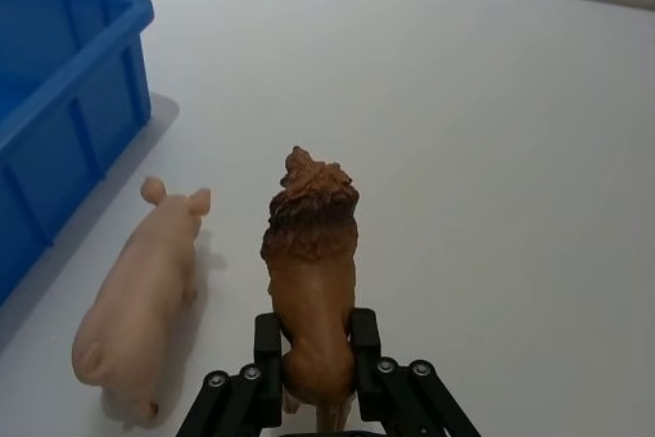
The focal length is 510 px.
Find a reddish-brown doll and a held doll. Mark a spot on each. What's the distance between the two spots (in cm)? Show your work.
Reddish-brown doll: at (310, 261), depth ≈ 16.4 cm
Held doll: at (314, 288), depth ≈ 16.2 cm
Gap in the image plane ≈ 0.8 cm
Depth gap = 16.4 - 16.2 = 0.2 cm
Total distance = √(gap in the image plane² + depth gap²) = √(0.8² + 0.2²) = 0.8 cm
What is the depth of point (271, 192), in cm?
28.0
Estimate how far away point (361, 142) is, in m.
0.311
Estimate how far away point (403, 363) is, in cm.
21.8
